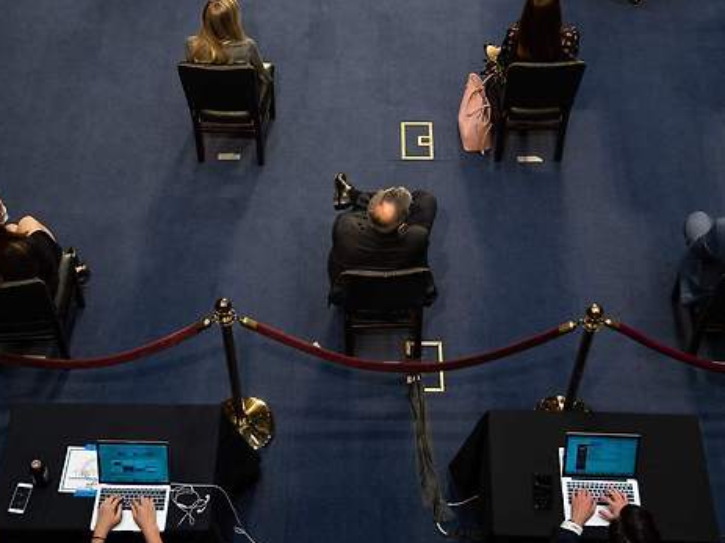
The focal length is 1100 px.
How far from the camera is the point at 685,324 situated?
6446mm

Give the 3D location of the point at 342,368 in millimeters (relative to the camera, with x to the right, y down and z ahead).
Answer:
(-116, 552, 6241)

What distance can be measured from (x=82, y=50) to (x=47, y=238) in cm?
245

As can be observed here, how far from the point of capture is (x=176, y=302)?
21.3 feet

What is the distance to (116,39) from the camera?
804 centimetres

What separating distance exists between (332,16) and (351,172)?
5.40 ft

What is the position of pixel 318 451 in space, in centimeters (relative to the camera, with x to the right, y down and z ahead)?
(-23, 96, 587)

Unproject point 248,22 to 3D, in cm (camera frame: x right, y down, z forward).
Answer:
(-85, -186, 815)

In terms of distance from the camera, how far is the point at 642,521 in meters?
4.21

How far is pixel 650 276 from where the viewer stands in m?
6.67

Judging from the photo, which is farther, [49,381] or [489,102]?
[489,102]

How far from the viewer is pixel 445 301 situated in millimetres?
6512

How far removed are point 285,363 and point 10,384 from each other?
5.10ft

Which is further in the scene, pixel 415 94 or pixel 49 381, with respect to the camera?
pixel 415 94

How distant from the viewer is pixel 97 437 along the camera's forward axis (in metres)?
5.05

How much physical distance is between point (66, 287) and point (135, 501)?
170 cm

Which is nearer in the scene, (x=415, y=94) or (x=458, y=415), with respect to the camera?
(x=458, y=415)

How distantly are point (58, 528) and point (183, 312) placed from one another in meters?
1.91

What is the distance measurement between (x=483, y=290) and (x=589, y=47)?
2.44 meters

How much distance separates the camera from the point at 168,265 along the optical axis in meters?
6.67

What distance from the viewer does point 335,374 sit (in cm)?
620
